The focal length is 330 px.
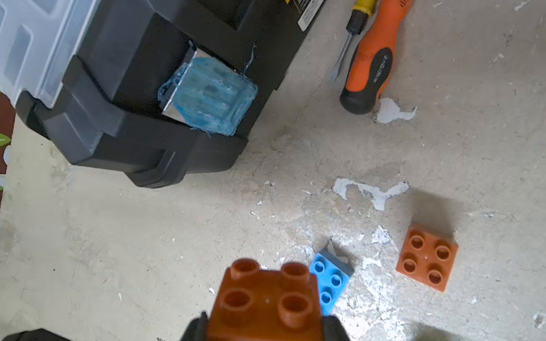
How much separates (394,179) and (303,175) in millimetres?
79

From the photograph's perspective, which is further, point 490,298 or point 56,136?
point 490,298

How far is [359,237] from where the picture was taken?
0.29m

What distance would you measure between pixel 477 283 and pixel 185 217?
0.27 metres

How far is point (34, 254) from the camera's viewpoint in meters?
0.48

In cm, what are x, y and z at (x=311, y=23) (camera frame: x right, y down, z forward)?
(3.5, -12.9, 30.6)

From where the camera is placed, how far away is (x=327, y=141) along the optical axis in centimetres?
30.7

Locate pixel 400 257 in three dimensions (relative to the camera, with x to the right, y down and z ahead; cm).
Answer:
(8.9, 5.6, 24.4)

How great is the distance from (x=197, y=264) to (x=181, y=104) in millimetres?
201

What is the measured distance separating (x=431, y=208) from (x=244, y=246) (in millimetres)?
173

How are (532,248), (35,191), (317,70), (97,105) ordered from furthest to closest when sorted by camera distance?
(35,191) > (317,70) > (532,248) > (97,105)

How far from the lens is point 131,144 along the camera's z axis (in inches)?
8.27

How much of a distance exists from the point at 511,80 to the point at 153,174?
272 millimetres

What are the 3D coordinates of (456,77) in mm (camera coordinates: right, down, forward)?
(145, -69, 267)

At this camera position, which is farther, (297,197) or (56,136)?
(297,197)

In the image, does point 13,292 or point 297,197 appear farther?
point 13,292

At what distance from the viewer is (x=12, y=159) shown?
0.51m

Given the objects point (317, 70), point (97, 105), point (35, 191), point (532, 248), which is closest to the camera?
point (97, 105)

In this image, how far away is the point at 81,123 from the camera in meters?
0.19

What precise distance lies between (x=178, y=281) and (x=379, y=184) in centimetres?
23.3

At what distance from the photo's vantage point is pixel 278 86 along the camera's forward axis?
321 mm

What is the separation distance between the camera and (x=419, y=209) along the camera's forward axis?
0.903 feet

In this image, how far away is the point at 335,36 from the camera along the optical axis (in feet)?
1.00
